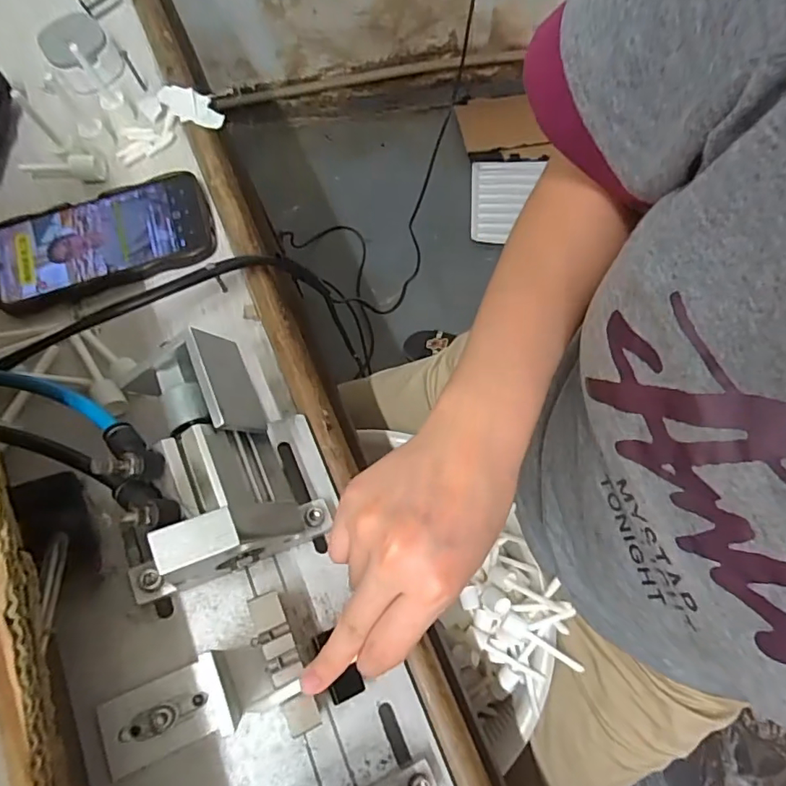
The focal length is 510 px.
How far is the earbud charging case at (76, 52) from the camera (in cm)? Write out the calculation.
Opposite edges: (55, 19), (109, 88)
Physical size: about 7.5 cm
Apparent size = sqrt((109 - 55)^2 + (88 - 19)^2) = 88 px
Distance from the camera = focal length * physical size / apparent size = 510 * 7.5 / 88 = 43.5 cm
